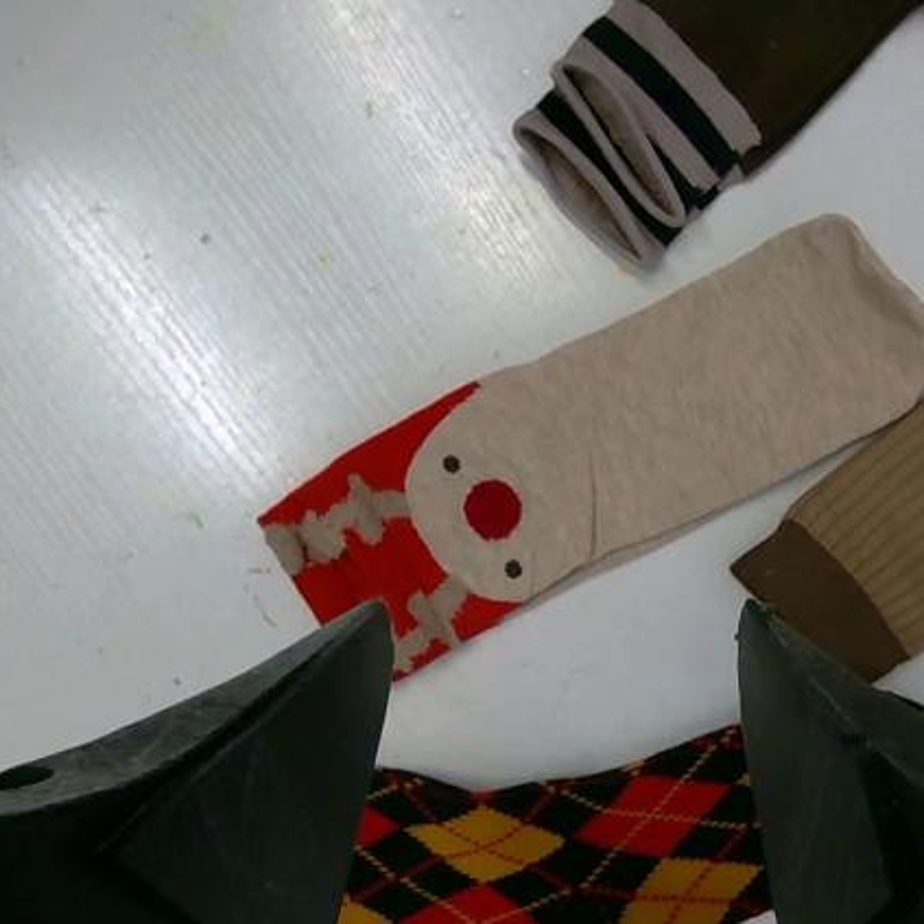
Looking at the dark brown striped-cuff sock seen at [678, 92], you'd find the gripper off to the left in this shot.
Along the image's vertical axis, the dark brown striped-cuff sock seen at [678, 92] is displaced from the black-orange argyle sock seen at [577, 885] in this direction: up.
